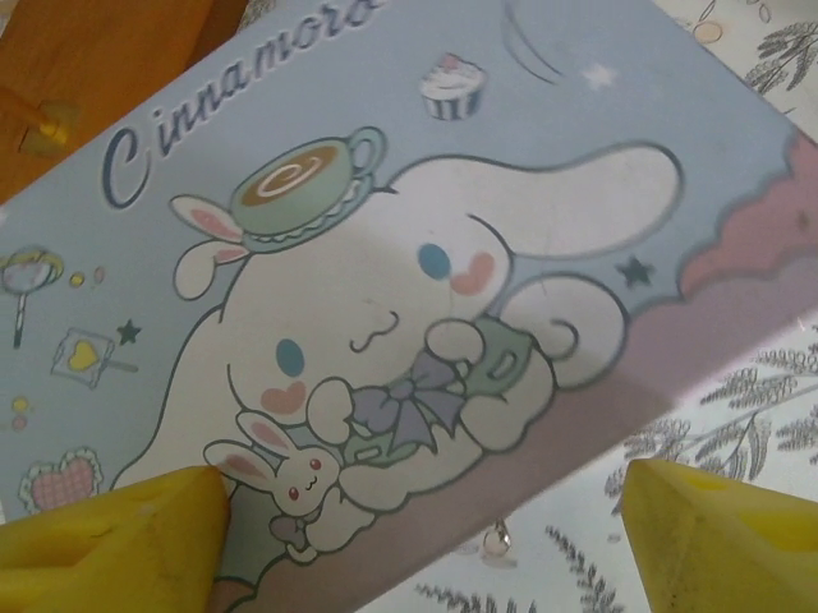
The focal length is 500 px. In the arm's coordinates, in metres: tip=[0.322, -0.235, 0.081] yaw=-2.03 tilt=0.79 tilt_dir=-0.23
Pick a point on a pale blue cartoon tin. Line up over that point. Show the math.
Pale blue cartoon tin: at (385, 256)
Going straight down, the gripper lands at: (423, 489)
Gap right in the image ≈ -0.003 m
Gap up in the image ≈ 0.042 m
Image right, in the arm's axes = (cos(yaw), sin(yaw)) = (cos(-2.03), sin(-2.03)) = (-0.443, -0.896)
Image up, in the arm's axes = (-sin(yaw), cos(yaw)) = (0.896, -0.443)
Move = gap right × image right + gap up × image up = -0.003 × (-0.443, -0.896) + 0.042 × (0.896, -0.443) = (0.039, -0.016) m
Target = tip + move = (0.322, -0.235) + (0.039, -0.016) = (0.361, -0.251) m
Length of the move = √(0.039² + (-0.016)²) = 0.042 m
Lined up already (within 0.02 m)? 0.042 ≥ 0.02, so no
